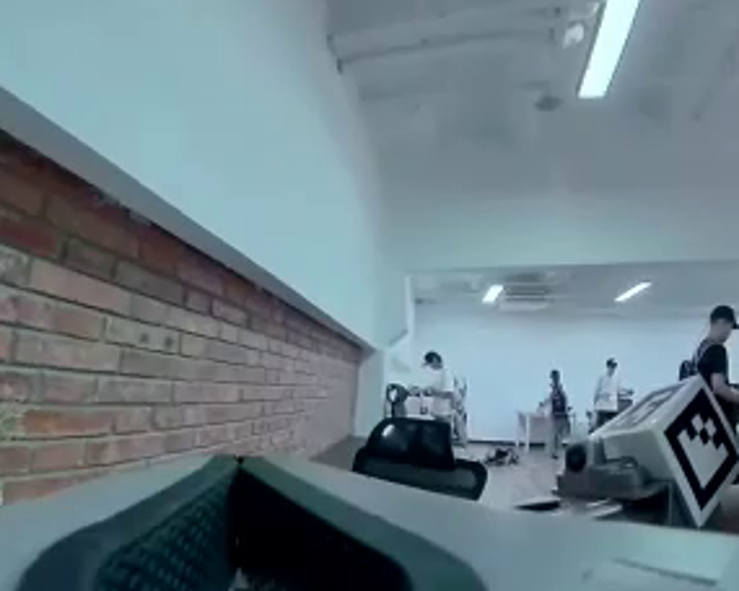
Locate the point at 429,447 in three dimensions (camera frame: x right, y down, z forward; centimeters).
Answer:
(23.6, 55.4, 146.5)

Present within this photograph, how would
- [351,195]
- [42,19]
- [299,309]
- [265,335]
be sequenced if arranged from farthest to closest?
[351,195] → [299,309] → [265,335] → [42,19]

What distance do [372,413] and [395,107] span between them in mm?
2428

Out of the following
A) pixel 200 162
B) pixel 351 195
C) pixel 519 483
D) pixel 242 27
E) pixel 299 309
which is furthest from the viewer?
pixel 519 483

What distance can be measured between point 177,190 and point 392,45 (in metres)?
1.729

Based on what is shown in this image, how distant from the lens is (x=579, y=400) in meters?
6.281

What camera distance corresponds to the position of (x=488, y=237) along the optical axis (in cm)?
334.5

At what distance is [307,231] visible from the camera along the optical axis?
1375 mm

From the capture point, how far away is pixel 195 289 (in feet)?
2.962

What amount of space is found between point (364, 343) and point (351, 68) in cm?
175.5

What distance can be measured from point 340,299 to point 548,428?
599.1cm

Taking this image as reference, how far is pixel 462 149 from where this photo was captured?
354.7 cm

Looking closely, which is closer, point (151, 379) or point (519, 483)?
point (151, 379)

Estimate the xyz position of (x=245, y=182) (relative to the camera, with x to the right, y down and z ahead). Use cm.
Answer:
(-28.8, -27.4, 88.3)

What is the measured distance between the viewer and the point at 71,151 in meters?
0.408

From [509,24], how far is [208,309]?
191.1cm

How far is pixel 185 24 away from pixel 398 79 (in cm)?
228.2

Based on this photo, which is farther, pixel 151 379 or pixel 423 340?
pixel 423 340

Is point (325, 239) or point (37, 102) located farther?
point (325, 239)

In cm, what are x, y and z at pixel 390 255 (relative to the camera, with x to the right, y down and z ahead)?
(18.2, -34.1, 344.5)

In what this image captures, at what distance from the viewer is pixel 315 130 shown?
4.911 feet

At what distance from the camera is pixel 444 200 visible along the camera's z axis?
3470mm

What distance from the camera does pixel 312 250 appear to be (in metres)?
1.434
